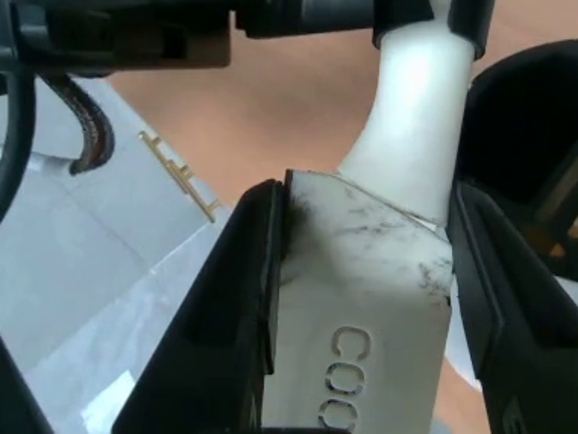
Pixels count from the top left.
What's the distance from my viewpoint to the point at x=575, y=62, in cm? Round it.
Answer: Around 23 cm.
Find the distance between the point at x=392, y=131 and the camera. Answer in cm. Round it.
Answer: 12 cm.
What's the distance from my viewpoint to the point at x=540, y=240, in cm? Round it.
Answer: Estimated at 20 cm.
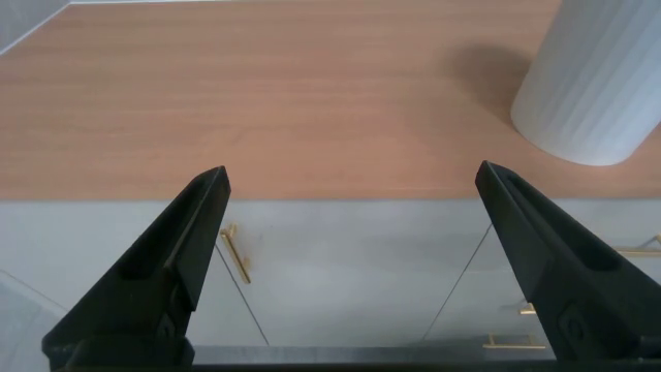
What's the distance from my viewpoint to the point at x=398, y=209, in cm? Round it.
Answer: Around 38 cm.
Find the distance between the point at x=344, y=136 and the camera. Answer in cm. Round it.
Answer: 43 cm.
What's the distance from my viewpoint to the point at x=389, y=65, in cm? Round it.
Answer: Estimated at 55 cm.
